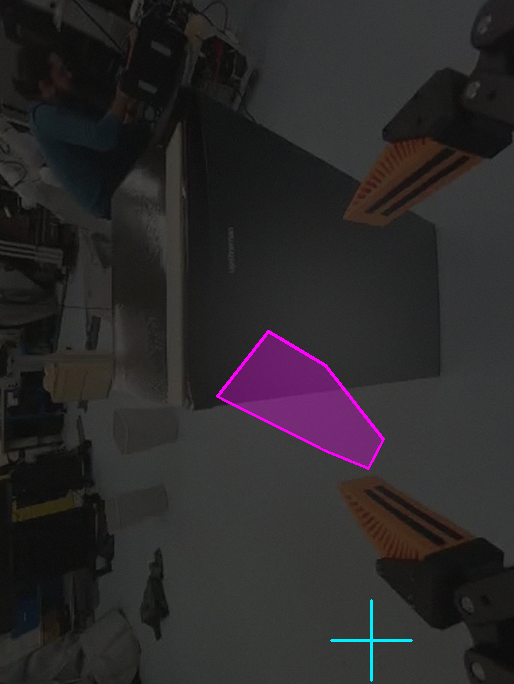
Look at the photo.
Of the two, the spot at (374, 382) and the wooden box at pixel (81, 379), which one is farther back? wooden box at pixel (81, 379)
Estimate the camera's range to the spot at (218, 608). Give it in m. 1.89
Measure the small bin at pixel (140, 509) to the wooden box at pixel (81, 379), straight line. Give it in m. 1.69
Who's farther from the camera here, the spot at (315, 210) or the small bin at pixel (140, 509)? small bin at pixel (140, 509)
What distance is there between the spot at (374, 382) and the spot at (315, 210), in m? 0.38
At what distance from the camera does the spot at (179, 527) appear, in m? 2.32
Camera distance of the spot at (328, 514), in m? 1.21
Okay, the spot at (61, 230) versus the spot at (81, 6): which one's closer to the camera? spot at (81, 6)
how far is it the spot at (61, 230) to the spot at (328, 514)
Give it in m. 5.66
